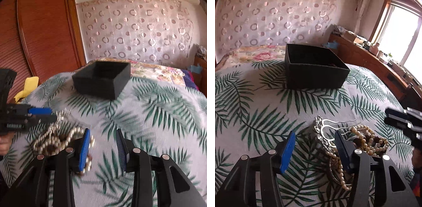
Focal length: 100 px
* **depth of point 318,136:** 0.129 meters
* **distance from the floral quilt at 258,55 to the open black box at 313,70:** 1.018 meters
* **straight-line distance point 318,136 to point 314,53:** 0.229 meters
* **point 314,53 distance to camera:** 0.256 meters
* **viewer distance to point 368,51:** 1.310 meters
* **the floral quilt at 258,55 z distance from camera:** 0.813 meters
* **straight-line distance point 318,97 to point 368,51:** 1.633 meters
* **distance from point 301,191 to point 272,64:** 0.285 meters
